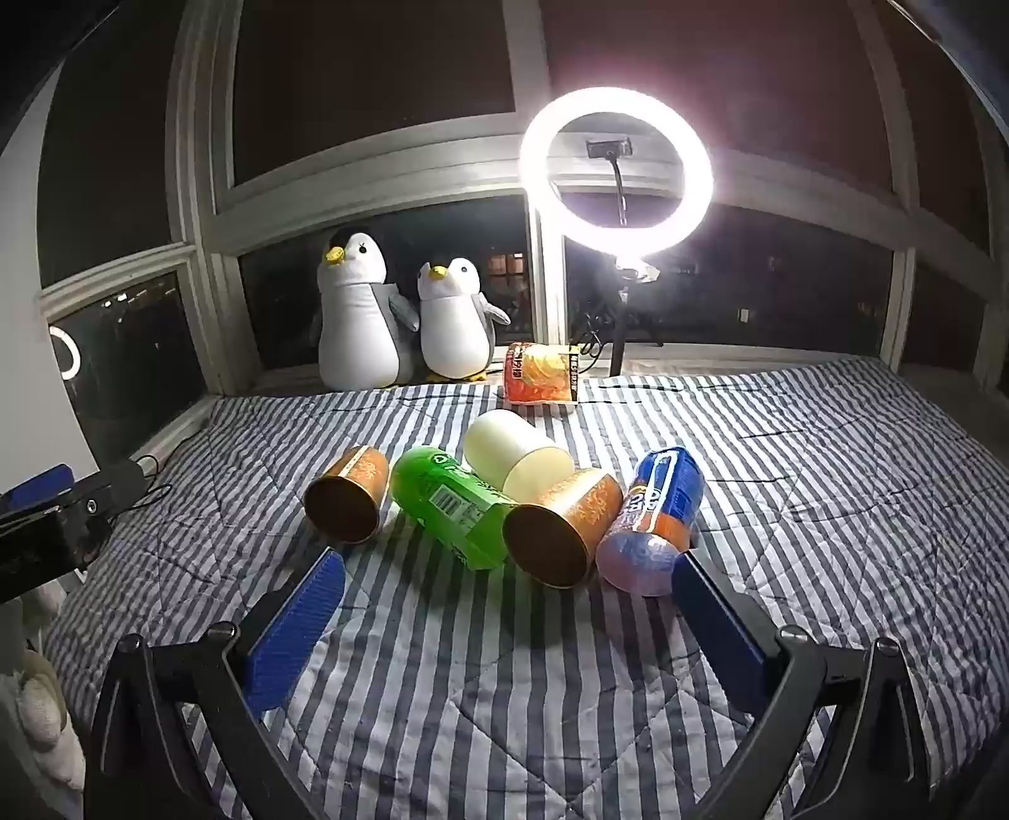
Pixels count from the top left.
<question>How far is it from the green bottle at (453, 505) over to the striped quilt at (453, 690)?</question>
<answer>It's about 5.4 inches.</answer>
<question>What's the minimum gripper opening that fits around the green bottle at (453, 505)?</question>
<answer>Something like 2.4 inches.</answer>
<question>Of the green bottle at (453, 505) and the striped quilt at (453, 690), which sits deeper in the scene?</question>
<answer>The green bottle is deeper.</answer>
